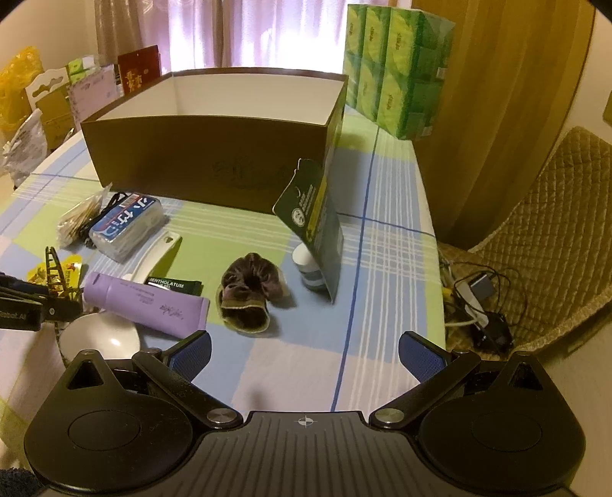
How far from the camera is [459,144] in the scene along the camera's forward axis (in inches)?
25.28

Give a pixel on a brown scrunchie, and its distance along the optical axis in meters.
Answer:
(248, 290), 0.213 meters

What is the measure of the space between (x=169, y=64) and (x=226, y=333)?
1.778 meters

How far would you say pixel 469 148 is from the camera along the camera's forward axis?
641mm

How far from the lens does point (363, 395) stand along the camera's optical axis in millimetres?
201

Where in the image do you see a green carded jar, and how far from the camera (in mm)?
[317,229], 229 mm

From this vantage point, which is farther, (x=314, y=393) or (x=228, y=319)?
(x=228, y=319)

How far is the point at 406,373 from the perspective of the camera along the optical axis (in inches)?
8.42

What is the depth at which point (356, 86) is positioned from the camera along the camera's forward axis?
1.786 ft

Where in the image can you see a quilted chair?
(554, 229)

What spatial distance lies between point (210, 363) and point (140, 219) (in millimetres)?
181

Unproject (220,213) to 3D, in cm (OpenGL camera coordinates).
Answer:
(-10.1, 6.0, -32.6)

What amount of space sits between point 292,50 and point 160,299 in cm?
150.7

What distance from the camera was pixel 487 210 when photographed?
0.768 m

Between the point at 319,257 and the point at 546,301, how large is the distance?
57.8 centimetres

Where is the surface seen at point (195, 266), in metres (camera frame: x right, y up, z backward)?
(-0.111, -0.002, -0.272)

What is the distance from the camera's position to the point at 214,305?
0.245 m

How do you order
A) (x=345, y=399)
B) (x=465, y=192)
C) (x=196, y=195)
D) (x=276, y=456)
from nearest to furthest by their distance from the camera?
(x=276, y=456) < (x=345, y=399) < (x=196, y=195) < (x=465, y=192)

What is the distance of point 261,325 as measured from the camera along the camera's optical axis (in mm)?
223

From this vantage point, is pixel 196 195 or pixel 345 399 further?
pixel 196 195
